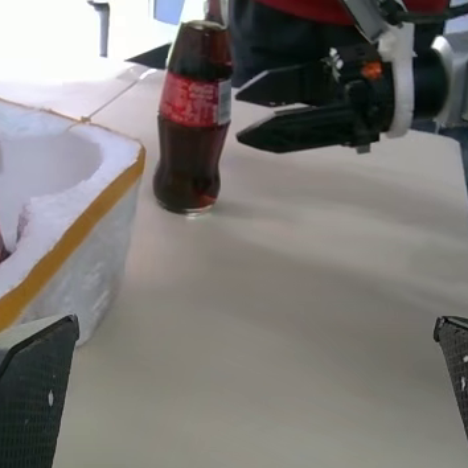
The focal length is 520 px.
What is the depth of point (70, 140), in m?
0.297
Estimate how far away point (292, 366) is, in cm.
31.7
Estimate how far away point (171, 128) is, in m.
0.395
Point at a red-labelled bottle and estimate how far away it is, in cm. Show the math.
Location: (193, 118)
Edge pixels: (163, 91), (230, 96)
Size in pixels = sqrt((230 - 163)^2 + (96 - 91)^2) = 67 px
Physical size ≈ 5.1 cm
Distance from the camera = focal length * physical size / size in pixels = 520 * 5.1 / 67 = 39.6 cm
